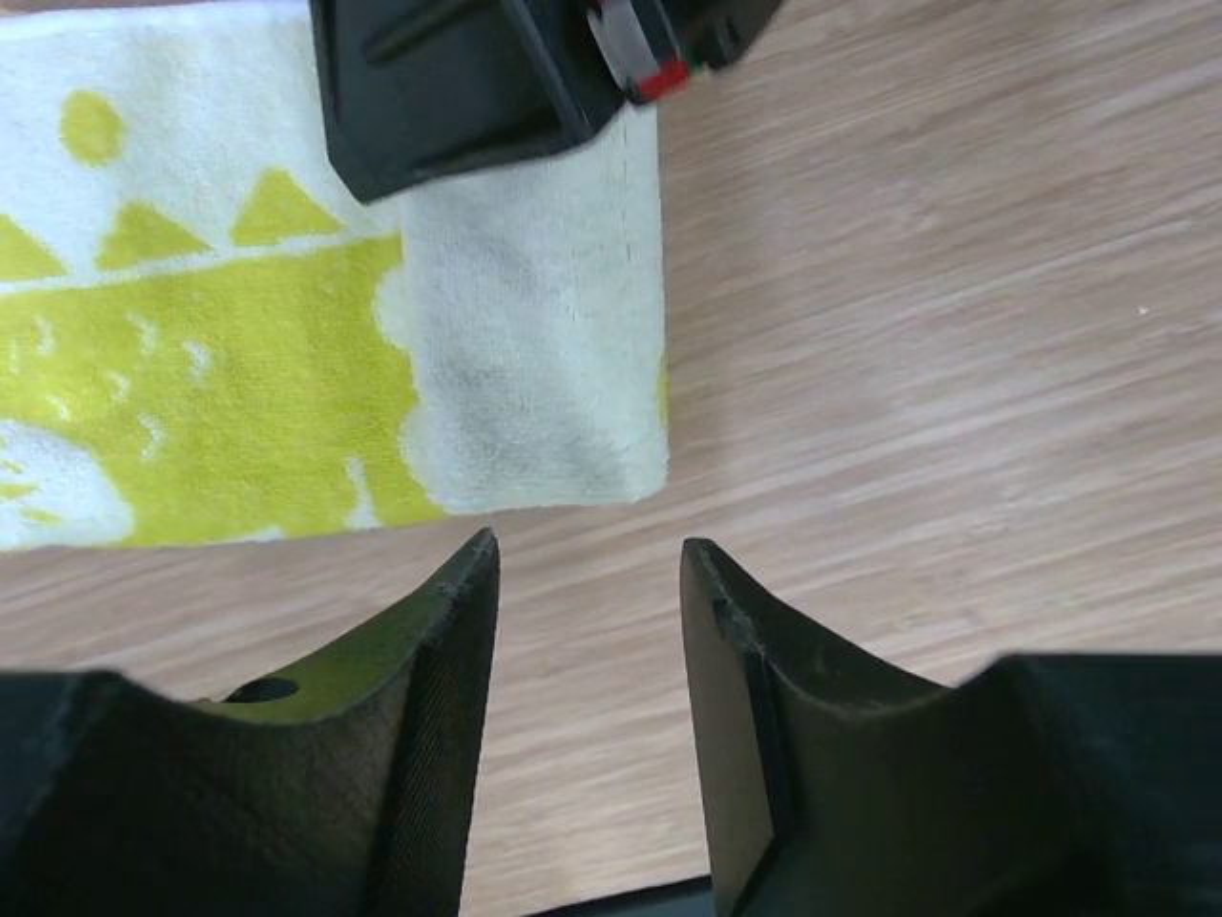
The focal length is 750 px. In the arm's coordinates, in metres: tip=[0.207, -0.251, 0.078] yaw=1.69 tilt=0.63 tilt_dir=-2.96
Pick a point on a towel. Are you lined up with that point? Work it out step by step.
Towel: pixel (249, 354)
Spot straight below the gripper: (605, 488)
Error right in the image: about -0.091 m
Error up in the image: about 0.034 m
Image right, in the arm's axes = (cos(yaw), sin(yaw)) = (cos(1.69), sin(1.69)) = (-0.119, 0.993)
Image up, in the arm's axes = (-sin(yaw), cos(yaw)) = (-0.993, -0.119)
Move = error right * image right + error up * image up = -0.091 * (-0.119, 0.993) + 0.034 * (-0.993, -0.119) = (-0.023, -0.094) m
Goal = tip + move = (0.207, -0.251) + (-0.023, -0.094) = (0.184, -0.345) m
Distance to move = sqrt((-0.023)^2 + (-0.094)^2) = 0.097 m
Lined up (within 0.02 m)? 0.097 >= 0.02, so no
